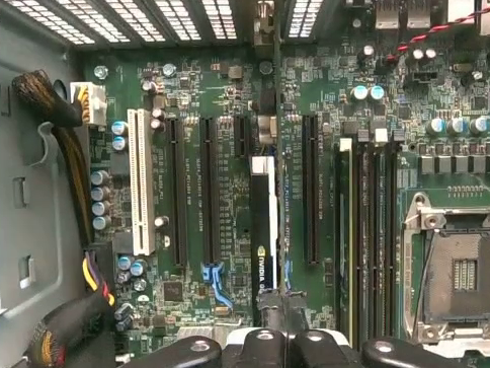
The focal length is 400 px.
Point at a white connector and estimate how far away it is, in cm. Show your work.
Pixel: (140, 134)
Opposite edges: (138, 109), (145, 255)
Apparent size = √((145 - 138)² + (255 - 109)²) = 146 px
Actual size ≈ 8.5 cm
Depth = focal length × actual size / apparent size = 400 × 8.5 / 146 = 23.3 cm
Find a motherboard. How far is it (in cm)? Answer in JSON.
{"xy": [335, 173], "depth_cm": 24.3}
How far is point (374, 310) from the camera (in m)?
0.247
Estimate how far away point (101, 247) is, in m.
0.237
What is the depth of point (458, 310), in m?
0.247
